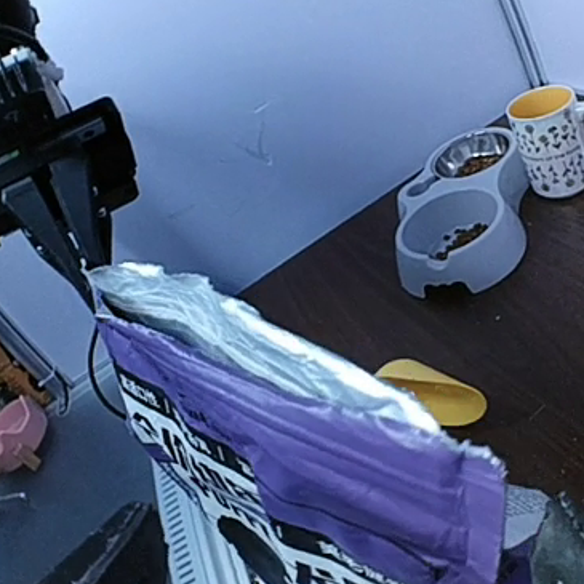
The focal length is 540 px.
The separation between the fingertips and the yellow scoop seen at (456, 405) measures 368 mm.
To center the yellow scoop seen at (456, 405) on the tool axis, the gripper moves 97 mm right and 214 mm down.
